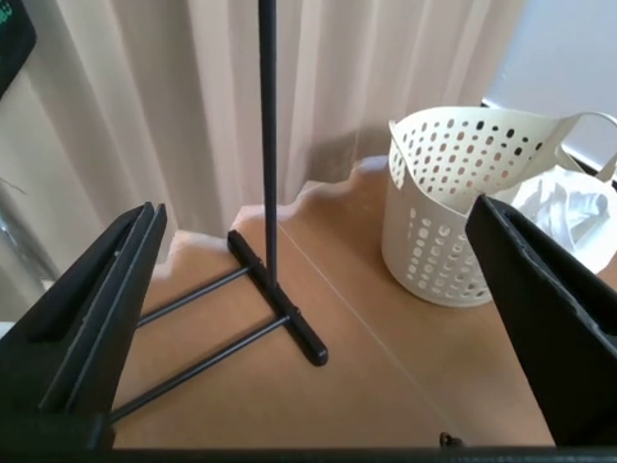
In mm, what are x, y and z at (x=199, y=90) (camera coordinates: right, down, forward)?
(-202, -262, 768)

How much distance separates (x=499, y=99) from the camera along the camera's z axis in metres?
1.389

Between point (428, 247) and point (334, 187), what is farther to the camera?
point (334, 187)

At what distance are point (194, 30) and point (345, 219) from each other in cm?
64.5

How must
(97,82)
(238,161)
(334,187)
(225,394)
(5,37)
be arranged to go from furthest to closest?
(334,187) > (238,161) > (225,394) > (97,82) > (5,37)

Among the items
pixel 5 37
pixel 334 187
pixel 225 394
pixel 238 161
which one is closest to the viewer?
pixel 5 37

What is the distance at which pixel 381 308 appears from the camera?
994 mm

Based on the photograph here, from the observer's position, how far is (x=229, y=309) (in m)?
0.970

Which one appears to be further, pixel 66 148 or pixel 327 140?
pixel 327 140

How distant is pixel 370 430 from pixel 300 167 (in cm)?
65.0

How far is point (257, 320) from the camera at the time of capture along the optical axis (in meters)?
0.953

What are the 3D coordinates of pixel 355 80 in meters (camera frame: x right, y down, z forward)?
(0.109, -0.355, 0.992)

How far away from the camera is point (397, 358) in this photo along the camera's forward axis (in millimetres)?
913

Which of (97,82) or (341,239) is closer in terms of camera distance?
(97,82)

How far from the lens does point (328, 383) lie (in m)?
0.867

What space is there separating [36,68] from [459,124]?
0.871m

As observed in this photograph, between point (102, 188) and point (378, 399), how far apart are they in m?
0.695

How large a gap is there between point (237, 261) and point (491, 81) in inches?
39.28

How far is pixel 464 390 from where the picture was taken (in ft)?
2.873

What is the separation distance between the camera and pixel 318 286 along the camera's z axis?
102.5 cm

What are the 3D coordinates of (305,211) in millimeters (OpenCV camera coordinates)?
(-11, -57, 1191)

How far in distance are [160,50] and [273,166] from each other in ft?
0.943

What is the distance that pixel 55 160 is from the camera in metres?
0.725
